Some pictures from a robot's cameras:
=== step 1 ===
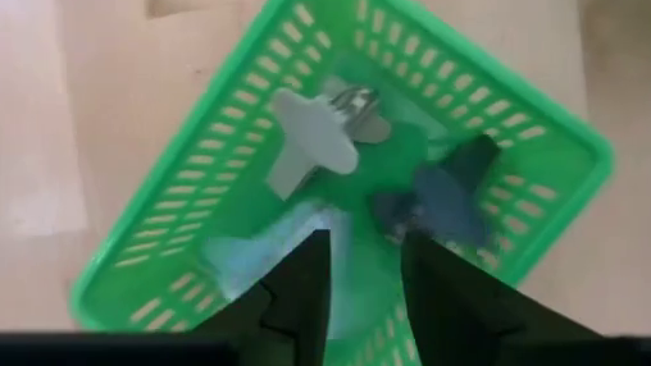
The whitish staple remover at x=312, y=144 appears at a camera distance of 0.147 meters.
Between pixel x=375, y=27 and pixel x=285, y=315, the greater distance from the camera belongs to pixel x=375, y=27.
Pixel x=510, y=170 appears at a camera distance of 0.159 meters.
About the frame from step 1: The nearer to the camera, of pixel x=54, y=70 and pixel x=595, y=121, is pixel x=595, y=121.
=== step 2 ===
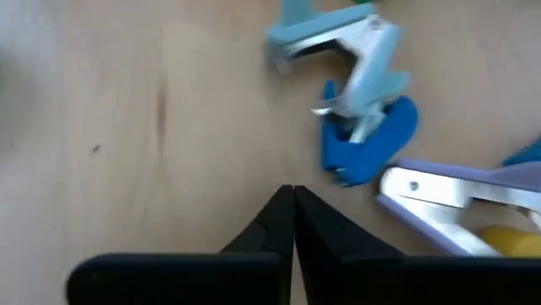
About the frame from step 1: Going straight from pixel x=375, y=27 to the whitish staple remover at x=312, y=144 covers 0.047 meters.
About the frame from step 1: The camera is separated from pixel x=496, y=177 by 0.165 meters.
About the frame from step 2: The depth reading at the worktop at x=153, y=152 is 0.105 meters.
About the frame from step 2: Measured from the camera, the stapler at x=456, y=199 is 0.092 meters away.
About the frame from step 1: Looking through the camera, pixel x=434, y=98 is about 0.165 meters away.
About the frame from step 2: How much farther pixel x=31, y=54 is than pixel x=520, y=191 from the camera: 0.027 meters.
